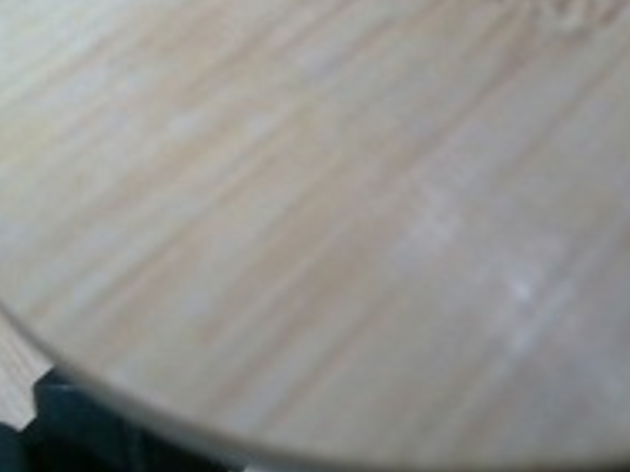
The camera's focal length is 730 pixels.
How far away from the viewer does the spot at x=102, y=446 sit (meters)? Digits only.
0.070
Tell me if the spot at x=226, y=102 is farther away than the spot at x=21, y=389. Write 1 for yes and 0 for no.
0
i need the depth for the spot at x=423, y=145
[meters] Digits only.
0.034
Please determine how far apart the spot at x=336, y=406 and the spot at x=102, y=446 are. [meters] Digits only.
0.050
